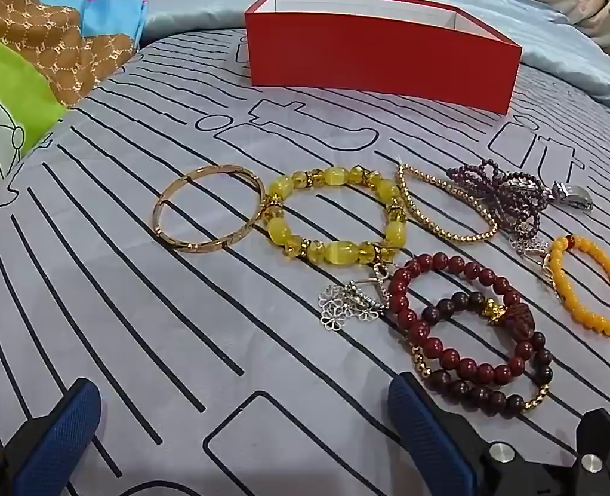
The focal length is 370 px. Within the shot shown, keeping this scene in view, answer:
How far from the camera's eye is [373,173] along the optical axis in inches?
7.65

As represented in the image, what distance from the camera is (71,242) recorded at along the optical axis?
0.524ft

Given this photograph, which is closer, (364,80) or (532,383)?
(532,383)

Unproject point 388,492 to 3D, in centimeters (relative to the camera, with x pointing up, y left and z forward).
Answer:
(-7.4, -2.9, 9.4)

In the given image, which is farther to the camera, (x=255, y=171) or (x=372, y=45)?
(x=372, y=45)

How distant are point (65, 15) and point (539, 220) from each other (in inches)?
21.20

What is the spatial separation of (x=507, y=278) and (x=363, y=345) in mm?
83

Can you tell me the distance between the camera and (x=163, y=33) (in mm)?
424

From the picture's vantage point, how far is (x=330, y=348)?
0.13 meters

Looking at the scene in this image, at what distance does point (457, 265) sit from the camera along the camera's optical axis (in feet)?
0.50

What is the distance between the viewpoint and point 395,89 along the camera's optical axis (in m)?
0.28

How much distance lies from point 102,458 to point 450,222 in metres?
0.18

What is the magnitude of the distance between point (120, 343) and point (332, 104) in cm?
21.7

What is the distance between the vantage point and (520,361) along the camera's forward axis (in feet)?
0.39

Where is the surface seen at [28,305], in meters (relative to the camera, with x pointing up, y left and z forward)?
(-0.025, 0.125, 0.132)

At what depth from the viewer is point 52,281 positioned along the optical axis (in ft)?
0.47

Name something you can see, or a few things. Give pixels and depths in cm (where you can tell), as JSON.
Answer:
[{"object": "gold bangle", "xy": [208, 209]}, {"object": "open red box", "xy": [378, 47], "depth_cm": 25.1}, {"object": "red bead bracelet", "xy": [456, 325]}, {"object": "purple bead strand", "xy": [509, 195]}, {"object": "thin gold-bead chain", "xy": [444, 206]}, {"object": "grey striped bedsheet", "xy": [121, 337], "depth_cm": 12.8}]

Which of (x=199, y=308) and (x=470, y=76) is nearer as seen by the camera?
(x=199, y=308)
